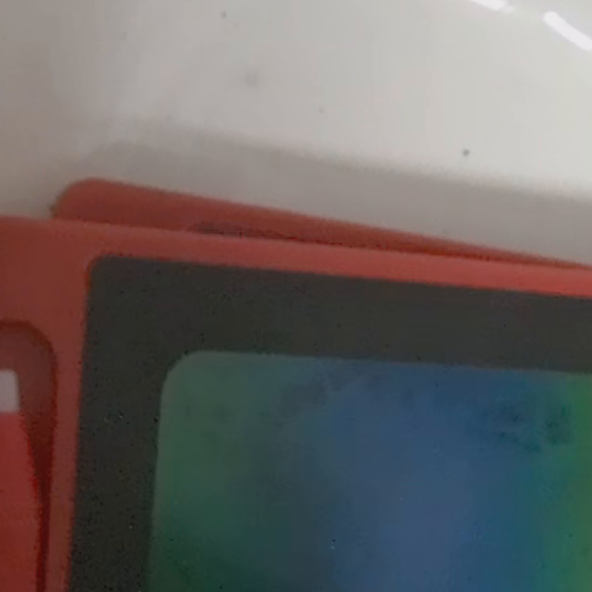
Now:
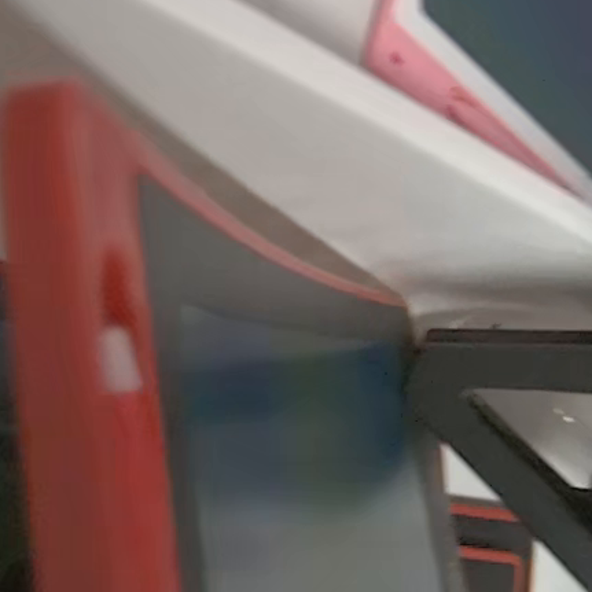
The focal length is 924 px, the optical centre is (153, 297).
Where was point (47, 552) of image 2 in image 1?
moved
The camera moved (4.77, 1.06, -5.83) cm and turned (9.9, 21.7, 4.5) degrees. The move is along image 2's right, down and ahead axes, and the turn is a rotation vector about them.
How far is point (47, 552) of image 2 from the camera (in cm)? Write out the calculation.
In image 1: it moved, so can't triangulate
Depth by eye ≈ 6.3 cm
